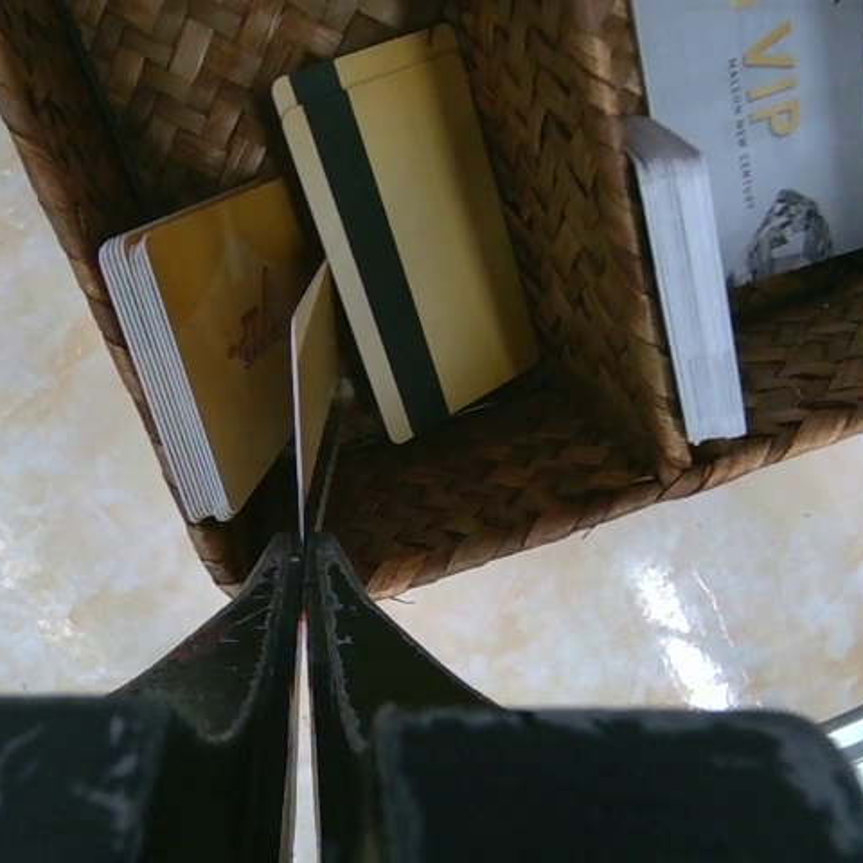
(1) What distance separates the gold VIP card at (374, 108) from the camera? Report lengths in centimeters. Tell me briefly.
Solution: The gold VIP card at (374, 108) appears at a camera distance of 19.0 cm.
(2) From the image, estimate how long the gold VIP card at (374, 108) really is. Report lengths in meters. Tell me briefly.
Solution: The longest side of the gold VIP card at (374, 108) is approximately 0.095 m.
